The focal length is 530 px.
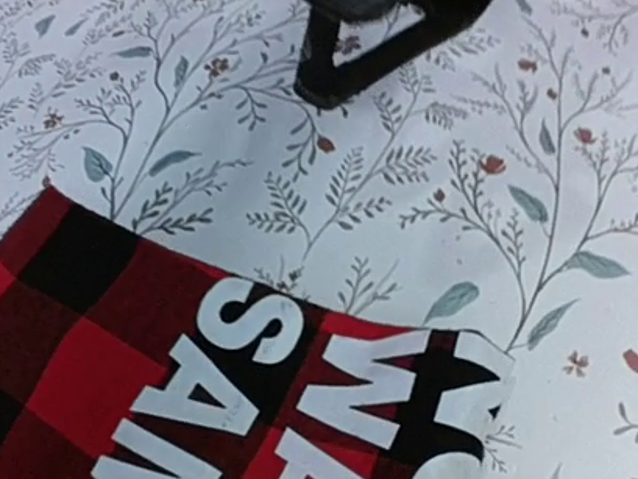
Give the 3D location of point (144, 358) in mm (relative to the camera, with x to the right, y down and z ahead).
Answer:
(-58, 39, 168)

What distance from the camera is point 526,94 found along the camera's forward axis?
0.262m

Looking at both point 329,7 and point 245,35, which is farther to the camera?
point 245,35

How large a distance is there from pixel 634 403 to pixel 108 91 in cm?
31.7

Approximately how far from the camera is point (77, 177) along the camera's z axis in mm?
262

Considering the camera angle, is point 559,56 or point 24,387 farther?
point 559,56

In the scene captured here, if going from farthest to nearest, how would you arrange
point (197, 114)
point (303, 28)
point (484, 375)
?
point (303, 28) → point (197, 114) → point (484, 375)

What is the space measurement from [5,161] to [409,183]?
0.233 meters

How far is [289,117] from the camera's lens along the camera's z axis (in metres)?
0.267

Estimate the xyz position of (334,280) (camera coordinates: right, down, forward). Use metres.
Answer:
(0.006, 0.016, 0.214)

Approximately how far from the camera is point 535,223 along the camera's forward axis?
0.219 metres

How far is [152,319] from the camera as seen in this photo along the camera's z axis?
6.98 inches

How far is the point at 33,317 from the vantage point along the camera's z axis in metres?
0.174

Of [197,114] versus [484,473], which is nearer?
[484,473]

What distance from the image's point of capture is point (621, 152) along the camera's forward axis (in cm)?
23.6

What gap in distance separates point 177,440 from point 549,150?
207mm

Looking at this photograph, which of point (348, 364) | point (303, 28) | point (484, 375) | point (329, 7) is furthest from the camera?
point (303, 28)

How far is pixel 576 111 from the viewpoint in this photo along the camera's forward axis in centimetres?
25.2

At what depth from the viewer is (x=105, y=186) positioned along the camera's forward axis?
0.840 ft

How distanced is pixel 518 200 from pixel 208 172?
14.5 cm

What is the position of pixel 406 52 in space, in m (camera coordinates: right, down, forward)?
(0.031, -0.066, 0.178)

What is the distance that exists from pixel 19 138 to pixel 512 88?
28.8 cm

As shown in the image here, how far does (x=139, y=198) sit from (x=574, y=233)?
20.2 cm
